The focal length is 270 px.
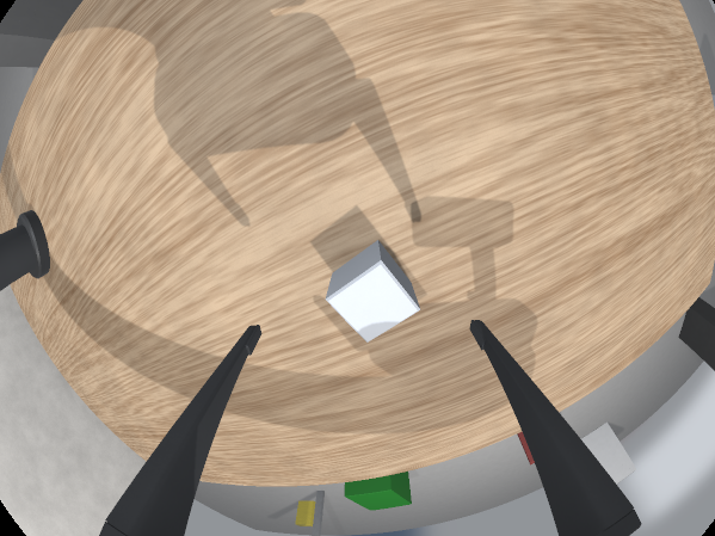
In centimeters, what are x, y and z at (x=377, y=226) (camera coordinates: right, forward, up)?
(1.2, 16.3, 2.5)

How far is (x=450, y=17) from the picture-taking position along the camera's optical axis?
0.107m

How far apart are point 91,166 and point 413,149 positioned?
26.9cm

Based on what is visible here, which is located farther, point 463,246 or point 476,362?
point 476,362

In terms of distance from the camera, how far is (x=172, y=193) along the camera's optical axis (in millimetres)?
156

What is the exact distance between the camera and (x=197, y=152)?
5.71 inches

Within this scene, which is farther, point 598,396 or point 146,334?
point 598,396

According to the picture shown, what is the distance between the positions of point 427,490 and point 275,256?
2.839 meters

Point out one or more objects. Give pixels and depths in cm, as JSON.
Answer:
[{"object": "cube", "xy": [371, 293], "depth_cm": 13.9}]

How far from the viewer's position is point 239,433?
0.865 feet

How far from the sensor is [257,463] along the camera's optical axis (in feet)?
0.974

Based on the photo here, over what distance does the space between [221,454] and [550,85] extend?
1.781 feet

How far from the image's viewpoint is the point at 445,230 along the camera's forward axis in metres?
0.162

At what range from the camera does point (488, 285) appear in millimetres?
177

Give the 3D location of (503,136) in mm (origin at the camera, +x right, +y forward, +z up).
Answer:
(90, 137, 81)

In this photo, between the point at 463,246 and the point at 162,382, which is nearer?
the point at 463,246

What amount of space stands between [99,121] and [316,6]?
0.197 m

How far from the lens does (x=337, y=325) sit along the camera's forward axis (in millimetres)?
192
